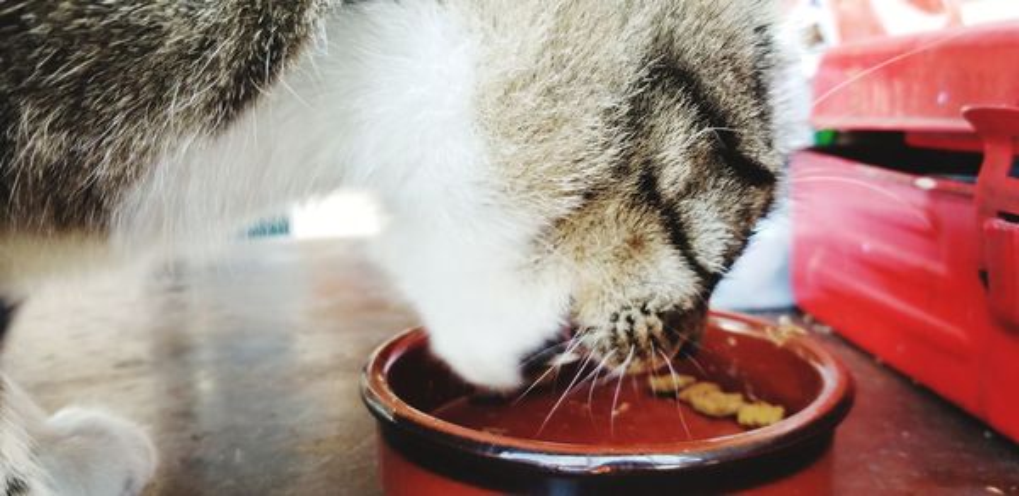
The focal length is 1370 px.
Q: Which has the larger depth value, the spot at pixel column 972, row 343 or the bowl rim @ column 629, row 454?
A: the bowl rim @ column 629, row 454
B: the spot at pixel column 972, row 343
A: B
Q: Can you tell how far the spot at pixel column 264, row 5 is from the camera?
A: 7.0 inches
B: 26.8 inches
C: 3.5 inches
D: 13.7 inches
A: D
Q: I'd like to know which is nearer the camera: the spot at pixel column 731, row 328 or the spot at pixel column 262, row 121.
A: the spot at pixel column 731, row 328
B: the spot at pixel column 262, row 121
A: B
